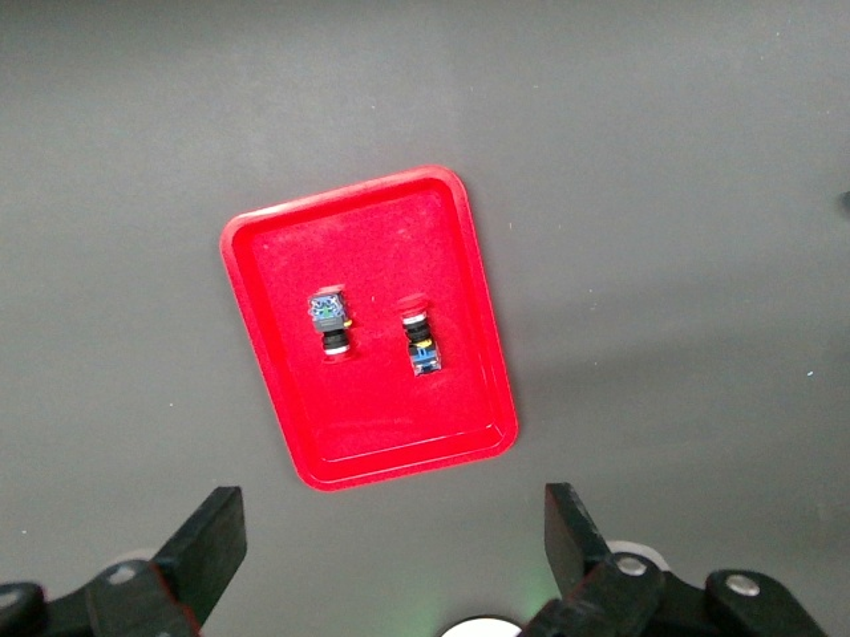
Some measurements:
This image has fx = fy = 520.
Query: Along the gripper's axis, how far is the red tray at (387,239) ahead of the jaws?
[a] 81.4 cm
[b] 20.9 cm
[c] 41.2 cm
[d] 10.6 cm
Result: [c] 41.2 cm
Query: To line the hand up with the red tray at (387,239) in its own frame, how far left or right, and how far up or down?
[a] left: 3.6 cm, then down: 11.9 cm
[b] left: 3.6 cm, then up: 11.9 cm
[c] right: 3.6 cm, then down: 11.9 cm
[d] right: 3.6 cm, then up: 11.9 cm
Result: [b] left: 3.6 cm, then up: 11.9 cm
